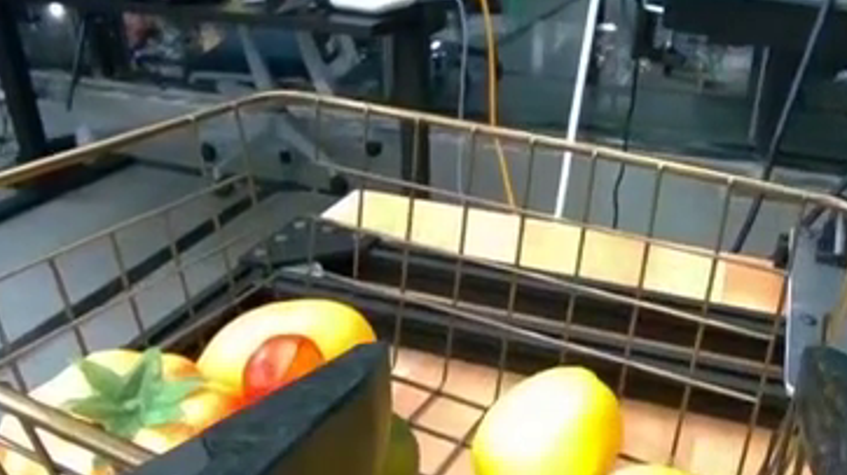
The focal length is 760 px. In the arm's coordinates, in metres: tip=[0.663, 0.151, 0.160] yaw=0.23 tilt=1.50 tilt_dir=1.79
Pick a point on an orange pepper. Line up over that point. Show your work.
Orange pepper: pixel (293, 340)
Where the gripper would land: below the image
Error right in the image ≈ -0.095 m
Error up in the image ≈ 0.156 m
Image right, in the arm's axes = (cos(yaw), sin(yaw)) = (cos(0.23), sin(0.23)) = (0.974, 0.228)
Image up, in the arm's axes = (-sin(yaw), cos(yaw)) = (-0.228, 0.974)
Move = error right × image right + error up × image up = -0.095 × (0.974, 0.228) + 0.156 × (-0.228, 0.974) = (-0.128, 0.130) m
Goal = tip + move = (0.663, 0.151) + (-0.128, 0.130) = (0.535, 0.281) m
Distance to move = √((-0.128)² + 0.130²) = 0.182 m
Lined up before moving (within 0.02 m)? 0.182 ≥ 0.02, so no
